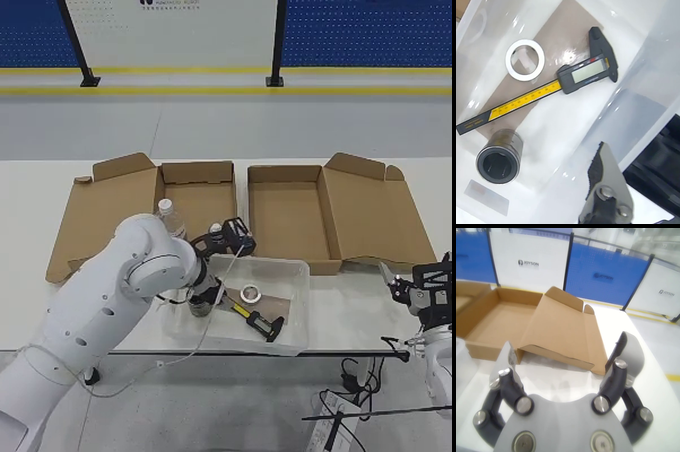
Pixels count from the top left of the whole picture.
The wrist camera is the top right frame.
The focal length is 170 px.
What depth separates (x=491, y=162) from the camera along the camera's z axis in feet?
0.616

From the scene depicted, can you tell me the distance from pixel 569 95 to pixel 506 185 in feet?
0.560

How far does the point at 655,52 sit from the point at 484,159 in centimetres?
23.7

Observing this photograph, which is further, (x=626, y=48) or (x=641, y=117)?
(x=626, y=48)

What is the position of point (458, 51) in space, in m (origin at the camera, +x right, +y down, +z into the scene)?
(-0.092, -0.053, 0.138)

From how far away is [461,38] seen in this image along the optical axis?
13.3 cm

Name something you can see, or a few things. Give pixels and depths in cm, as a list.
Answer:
- bearing (499, 162): 19.2 cm

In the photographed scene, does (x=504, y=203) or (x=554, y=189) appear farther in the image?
(x=554, y=189)

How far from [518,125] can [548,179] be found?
0.329 ft

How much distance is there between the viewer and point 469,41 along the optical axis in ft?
0.489

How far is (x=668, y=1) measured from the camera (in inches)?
9.64

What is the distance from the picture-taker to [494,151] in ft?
0.576

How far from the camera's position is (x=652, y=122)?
180 millimetres

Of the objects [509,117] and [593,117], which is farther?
[593,117]

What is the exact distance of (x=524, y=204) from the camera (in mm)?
269

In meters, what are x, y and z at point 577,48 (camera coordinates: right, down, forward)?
(0.011, -0.082, 0.248)

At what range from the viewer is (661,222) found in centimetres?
79.7

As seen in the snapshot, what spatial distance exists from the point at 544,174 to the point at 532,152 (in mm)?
43
